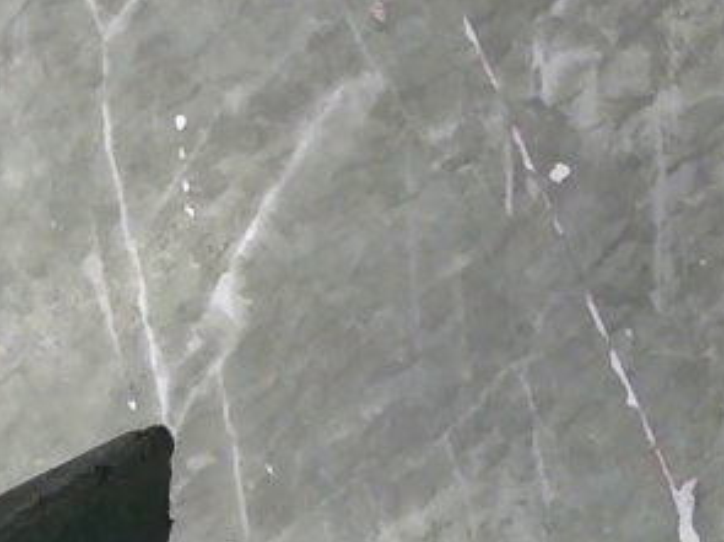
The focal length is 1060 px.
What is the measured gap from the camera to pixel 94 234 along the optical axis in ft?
1.203

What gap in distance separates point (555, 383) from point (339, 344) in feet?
0.252

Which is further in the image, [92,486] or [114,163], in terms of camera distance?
[114,163]

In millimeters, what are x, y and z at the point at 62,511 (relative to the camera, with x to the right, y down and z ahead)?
(-32, 26, 118)

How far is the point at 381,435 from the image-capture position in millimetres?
369

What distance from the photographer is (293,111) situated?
14.41 inches

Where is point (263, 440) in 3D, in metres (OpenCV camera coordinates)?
(-0.032, 0.058, 0.368)

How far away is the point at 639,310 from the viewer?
0.368 meters

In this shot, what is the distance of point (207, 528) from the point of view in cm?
36.9

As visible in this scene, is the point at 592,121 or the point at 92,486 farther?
the point at 592,121

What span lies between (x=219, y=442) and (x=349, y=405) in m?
0.045

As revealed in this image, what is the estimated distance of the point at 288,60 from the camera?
366mm

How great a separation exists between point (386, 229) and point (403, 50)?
0.061 m

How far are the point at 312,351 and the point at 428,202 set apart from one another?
0.212 ft

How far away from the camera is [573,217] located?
1.204ft

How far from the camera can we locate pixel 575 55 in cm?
36.6

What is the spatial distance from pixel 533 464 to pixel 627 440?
0.035 meters

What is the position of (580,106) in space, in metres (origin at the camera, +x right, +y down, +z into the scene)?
(0.077, -0.057, 0.366)

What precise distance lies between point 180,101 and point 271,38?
3.7cm

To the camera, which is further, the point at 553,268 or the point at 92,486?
the point at 553,268

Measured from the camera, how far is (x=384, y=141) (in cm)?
36.6
